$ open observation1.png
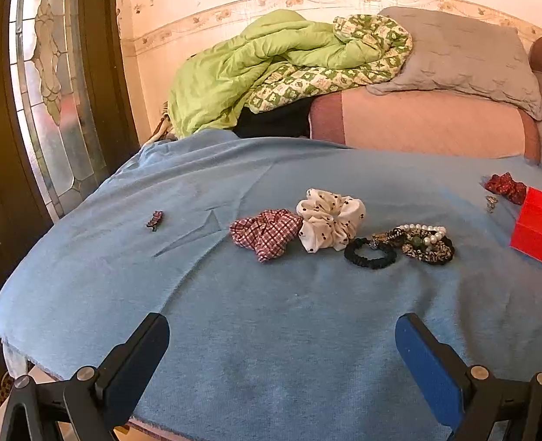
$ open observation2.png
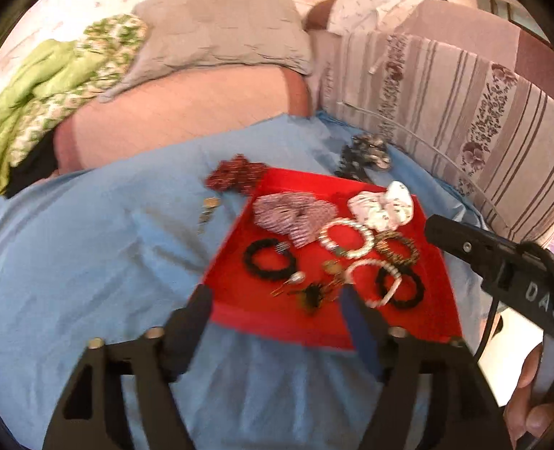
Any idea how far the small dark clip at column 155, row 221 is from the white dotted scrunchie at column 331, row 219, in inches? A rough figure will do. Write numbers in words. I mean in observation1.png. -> eleven inches
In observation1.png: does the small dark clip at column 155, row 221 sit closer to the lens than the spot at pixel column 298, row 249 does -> no
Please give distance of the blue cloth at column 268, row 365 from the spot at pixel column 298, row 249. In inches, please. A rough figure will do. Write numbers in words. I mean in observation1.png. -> six inches
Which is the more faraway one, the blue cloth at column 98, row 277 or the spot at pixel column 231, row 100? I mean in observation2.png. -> the spot at pixel column 231, row 100
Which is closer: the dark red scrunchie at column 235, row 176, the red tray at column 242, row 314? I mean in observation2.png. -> the red tray
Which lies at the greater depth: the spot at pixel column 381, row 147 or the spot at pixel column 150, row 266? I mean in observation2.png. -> the spot at pixel column 381, row 147
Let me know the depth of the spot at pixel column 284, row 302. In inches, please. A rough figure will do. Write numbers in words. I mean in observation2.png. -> eight inches
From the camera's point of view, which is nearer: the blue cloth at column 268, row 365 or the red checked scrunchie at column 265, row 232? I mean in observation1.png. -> the blue cloth
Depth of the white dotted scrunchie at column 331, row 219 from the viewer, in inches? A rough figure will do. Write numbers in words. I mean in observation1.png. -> twelve inches
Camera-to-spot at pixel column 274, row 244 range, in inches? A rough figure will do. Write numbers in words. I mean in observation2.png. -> ten inches
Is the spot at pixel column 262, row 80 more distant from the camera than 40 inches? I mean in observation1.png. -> no
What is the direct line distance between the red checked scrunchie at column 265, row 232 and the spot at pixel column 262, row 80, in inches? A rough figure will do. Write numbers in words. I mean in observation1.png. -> twenty-seven inches
